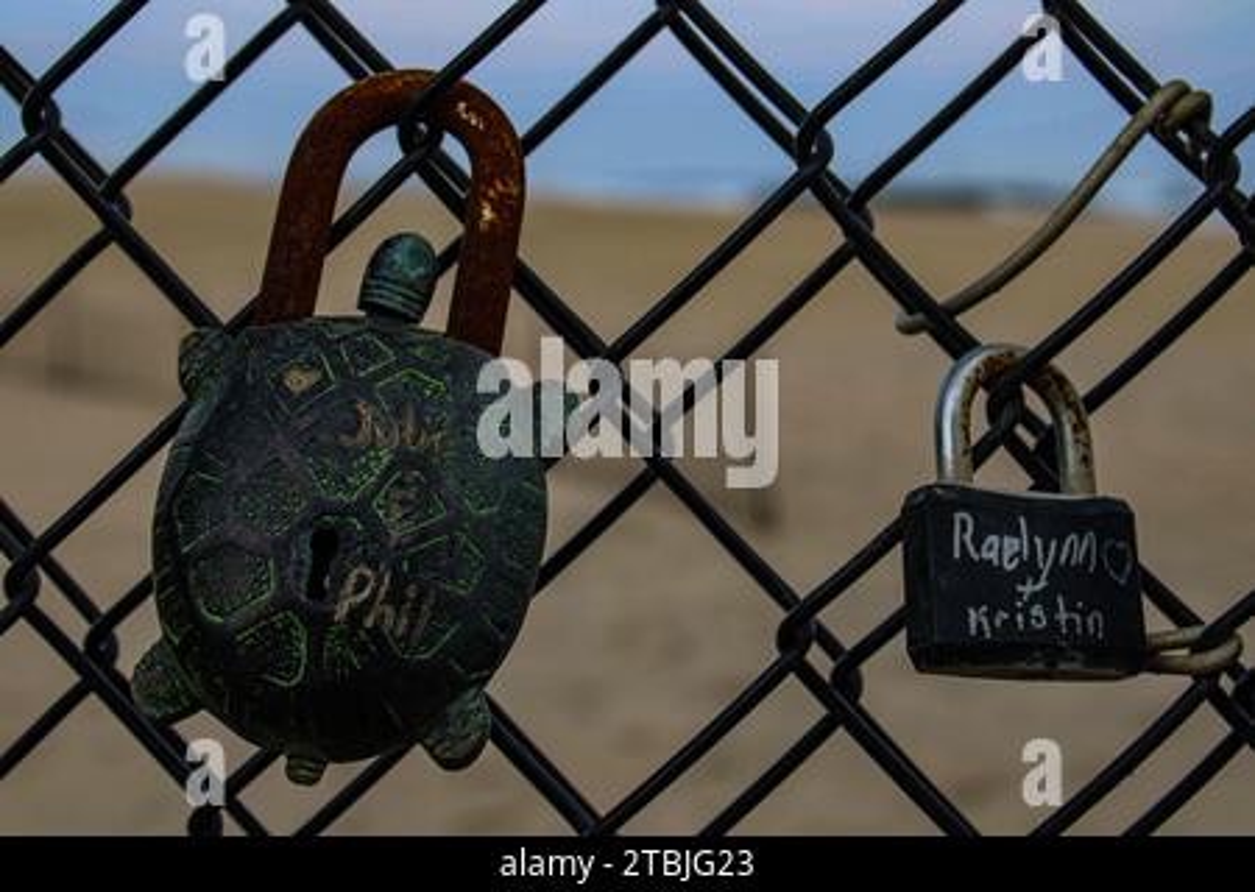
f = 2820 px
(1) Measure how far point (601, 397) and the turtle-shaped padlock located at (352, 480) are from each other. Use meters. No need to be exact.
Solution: about 0.08 m
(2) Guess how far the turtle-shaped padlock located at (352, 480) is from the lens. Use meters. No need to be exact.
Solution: about 0.43 m
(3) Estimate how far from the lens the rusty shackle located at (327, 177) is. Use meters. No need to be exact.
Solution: about 0.47 m
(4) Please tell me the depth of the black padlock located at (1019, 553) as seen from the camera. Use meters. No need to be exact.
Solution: about 0.46 m
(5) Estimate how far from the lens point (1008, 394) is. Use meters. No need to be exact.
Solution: about 0.49 m
